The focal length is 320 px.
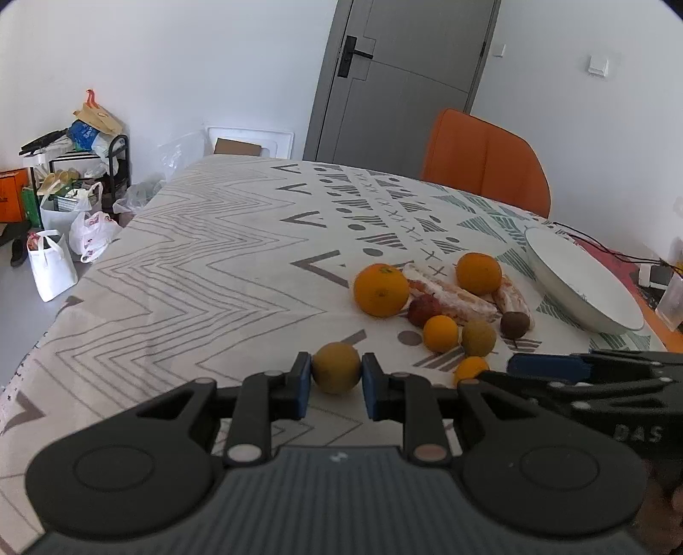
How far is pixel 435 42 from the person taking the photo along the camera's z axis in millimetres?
1261

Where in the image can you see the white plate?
[576,282]

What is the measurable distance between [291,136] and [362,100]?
0.41m

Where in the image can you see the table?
[192,273]

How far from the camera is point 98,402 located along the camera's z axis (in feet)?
0.38

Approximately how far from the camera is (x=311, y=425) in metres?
0.14

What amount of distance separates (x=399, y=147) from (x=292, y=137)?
0.59 metres

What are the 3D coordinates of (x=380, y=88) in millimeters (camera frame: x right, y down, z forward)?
(214, -1016, 1406)

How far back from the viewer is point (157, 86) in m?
1.17

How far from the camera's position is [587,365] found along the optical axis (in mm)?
138

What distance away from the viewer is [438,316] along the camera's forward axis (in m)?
0.20

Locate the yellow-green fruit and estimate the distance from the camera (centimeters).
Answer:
(336, 367), 13.8 centimeters

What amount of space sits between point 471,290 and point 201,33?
5.430 feet

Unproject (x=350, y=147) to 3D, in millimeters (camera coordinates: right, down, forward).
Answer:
(64, -737, 1583)

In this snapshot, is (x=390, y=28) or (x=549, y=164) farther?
(x=390, y=28)

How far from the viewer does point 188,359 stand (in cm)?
15.5

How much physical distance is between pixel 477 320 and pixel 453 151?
2.146 feet

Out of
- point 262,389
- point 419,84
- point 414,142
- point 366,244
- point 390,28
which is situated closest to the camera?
point 262,389

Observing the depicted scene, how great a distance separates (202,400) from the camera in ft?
0.26

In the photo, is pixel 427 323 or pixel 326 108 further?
pixel 326 108
